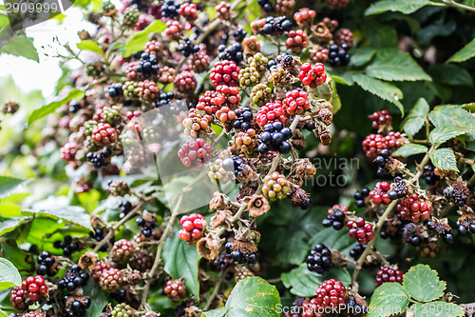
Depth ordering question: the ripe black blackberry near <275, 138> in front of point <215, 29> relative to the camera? yes
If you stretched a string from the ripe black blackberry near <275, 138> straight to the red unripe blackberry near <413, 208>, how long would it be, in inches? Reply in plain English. approx 3.1 inches
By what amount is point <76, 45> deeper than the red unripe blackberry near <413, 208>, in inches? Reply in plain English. About 2.6 inches.
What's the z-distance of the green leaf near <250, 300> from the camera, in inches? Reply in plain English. 9.7 inches.
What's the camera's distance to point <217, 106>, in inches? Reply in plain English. The depth is 9.7 inches.
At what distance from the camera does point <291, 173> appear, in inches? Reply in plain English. Roughly 9.3 inches.
